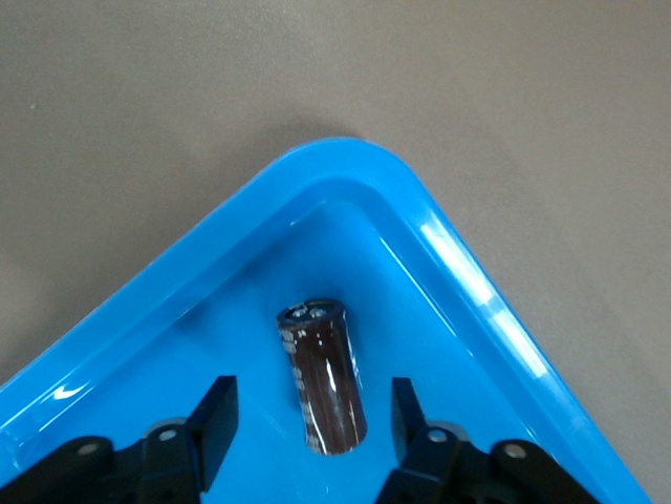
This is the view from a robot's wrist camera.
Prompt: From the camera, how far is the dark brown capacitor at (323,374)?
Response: 6.4 inches.

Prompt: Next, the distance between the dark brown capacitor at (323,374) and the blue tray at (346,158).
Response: 3.3 inches.

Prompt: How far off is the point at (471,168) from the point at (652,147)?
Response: 3.1 inches.

